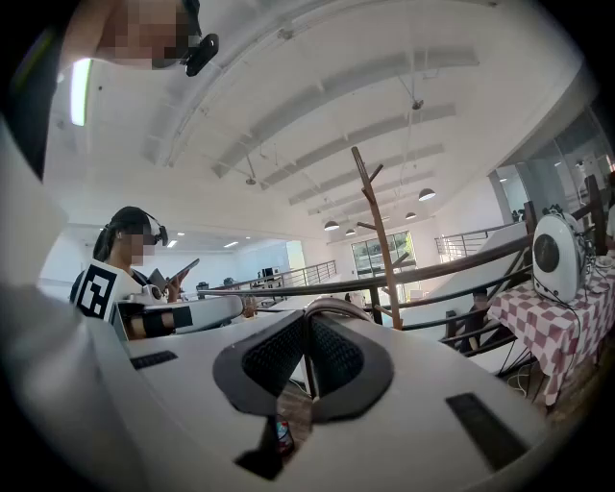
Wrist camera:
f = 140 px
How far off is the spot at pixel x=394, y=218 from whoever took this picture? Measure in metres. ~6.01 meters
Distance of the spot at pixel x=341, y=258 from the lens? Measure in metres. ~6.51 meters
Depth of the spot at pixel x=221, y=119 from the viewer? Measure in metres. ~1.77 meters
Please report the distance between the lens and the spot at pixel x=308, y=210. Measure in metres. ~5.84 meters
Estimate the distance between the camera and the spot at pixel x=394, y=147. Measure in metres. ~3.15 meters
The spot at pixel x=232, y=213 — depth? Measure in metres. ~3.89 meters
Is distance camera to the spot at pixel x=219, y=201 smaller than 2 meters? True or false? false
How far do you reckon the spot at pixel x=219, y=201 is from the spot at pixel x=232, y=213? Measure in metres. ~0.50 meters
